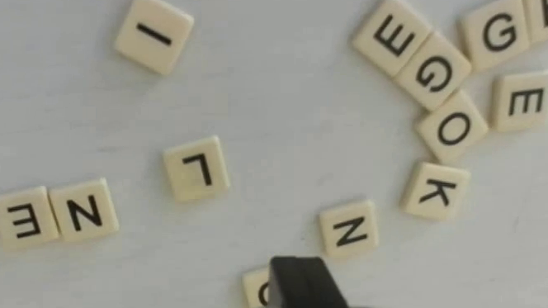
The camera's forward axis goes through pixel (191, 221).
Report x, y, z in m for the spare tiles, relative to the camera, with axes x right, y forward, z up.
(0.086, 0.200, 0.031)
